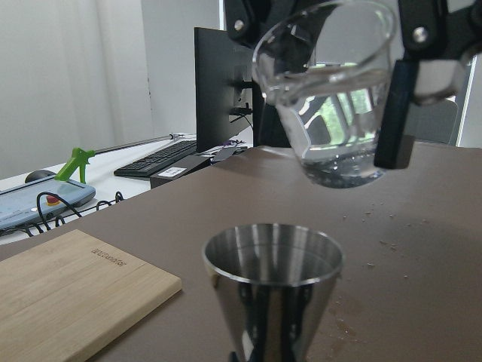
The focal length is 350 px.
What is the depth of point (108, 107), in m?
2.553
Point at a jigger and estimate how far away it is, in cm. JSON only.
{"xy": [273, 273], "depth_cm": 20.4}
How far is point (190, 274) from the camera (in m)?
0.484
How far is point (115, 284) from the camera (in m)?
0.438
